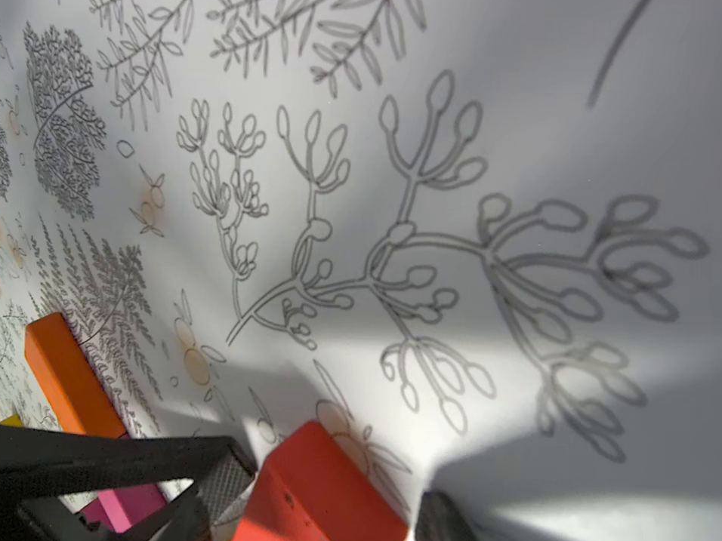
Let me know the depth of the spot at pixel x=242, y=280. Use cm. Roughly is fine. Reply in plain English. Relative to the camera, the spot at pixel x=242, y=280 sits at a depth of 12 centimetres.
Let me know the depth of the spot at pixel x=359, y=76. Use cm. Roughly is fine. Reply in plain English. Relative to the camera, the spot at pixel x=359, y=76 sits at a depth of 8 centimetres.
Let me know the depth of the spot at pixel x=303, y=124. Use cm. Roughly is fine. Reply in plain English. Relative to the camera, the spot at pixel x=303, y=124 sits at a depth of 9 centimetres.
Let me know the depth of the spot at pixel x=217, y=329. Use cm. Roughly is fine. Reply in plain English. Relative to the camera, the spot at pixel x=217, y=329 sits at a depth of 13 centimetres.
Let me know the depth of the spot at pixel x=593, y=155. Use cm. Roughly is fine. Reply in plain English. Relative to the camera, the spot at pixel x=593, y=155 sits at a depth of 6 centimetres.
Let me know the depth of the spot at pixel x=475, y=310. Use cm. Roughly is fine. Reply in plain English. Relative to the camera, the spot at pixel x=475, y=310 sits at a depth of 8 centimetres.
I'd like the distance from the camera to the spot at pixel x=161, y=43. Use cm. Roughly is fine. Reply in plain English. From the lens, the spot at pixel x=161, y=43 is about 11 centimetres away.
